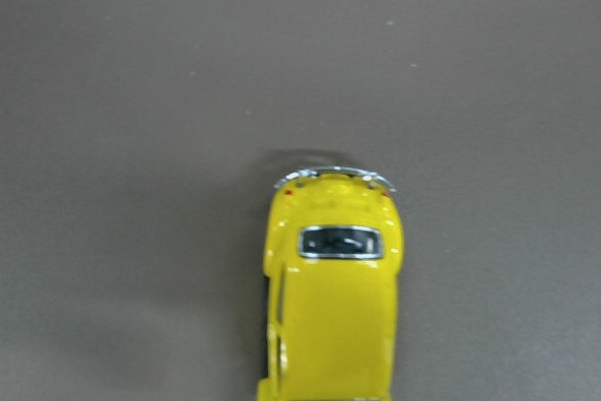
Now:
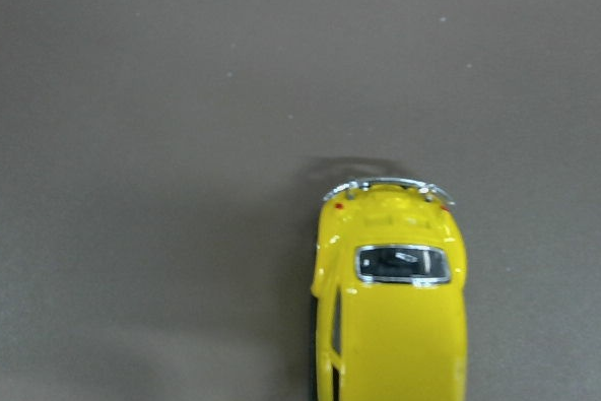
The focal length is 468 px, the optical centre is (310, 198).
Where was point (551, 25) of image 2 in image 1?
[486, 29]
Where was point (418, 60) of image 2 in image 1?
[364, 60]
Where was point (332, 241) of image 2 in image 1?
[281, 224]
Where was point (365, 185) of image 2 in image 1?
[314, 173]
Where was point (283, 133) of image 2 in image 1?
[240, 127]
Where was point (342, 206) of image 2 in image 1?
[291, 193]
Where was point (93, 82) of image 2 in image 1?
[64, 79]
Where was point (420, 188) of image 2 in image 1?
[364, 176]
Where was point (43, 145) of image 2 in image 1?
[18, 137]
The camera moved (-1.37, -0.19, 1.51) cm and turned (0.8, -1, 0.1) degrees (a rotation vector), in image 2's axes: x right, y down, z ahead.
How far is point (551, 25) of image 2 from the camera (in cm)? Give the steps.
In image 1: (486, 29)
Lens distortion: small
Corrected for the turn = (486, 29) rotated by (-0.8, 1, -0.1) degrees = (494, 35)
Disparity in x = 494 - 551 = -57 px
Pixels from centre = 494 - 310 = 184 px
Depth = (focal length · move right - pixels from centre · move ahead) / disparity = (468 · (-1.37) - 184 · 1.51) / (-57) = (-641.16 - 277.84) / (-57) = -919 / (-57) = 16.1 cm
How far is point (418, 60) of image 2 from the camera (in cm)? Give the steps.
In image 1: (364, 60)
Lens distortion: small
Corrected for the turn = (364, 60) rotated by (-0.8, 1, -0.1) degrees = (372, 67)
Disparity in x = 372 - 418 = -46 px
Pixels from centre = 372 - 310 = 62 px
Depth = (focal length · move right - pixels from centre · move ahead) / disparity = (468 · (-1.37) - 62 · 1.51) / (-46) = (-641.16 - 93.62) / (-46) = -734.78 / (-46) = 16.0 cm
